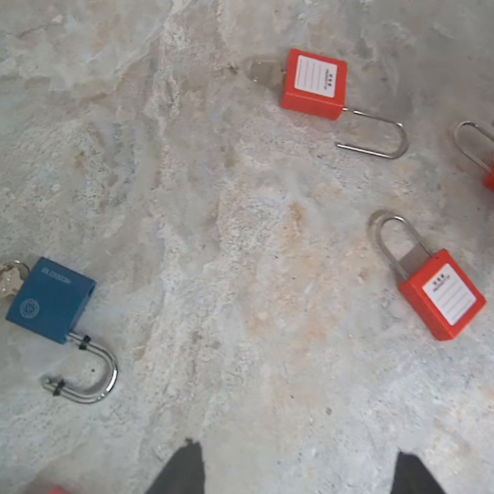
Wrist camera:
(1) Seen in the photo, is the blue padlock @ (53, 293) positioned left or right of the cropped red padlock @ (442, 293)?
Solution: Left.
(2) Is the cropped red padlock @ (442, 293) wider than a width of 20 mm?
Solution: Yes.
